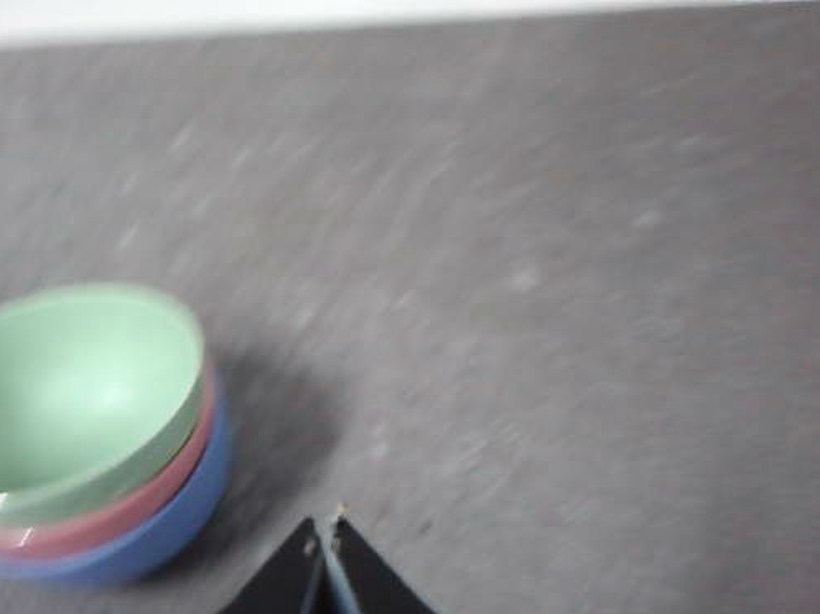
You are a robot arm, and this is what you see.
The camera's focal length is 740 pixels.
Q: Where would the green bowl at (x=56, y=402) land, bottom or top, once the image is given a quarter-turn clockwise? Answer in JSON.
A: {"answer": "top"}
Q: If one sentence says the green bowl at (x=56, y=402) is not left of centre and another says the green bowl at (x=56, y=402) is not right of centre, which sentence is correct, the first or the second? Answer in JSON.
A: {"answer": "the second"}
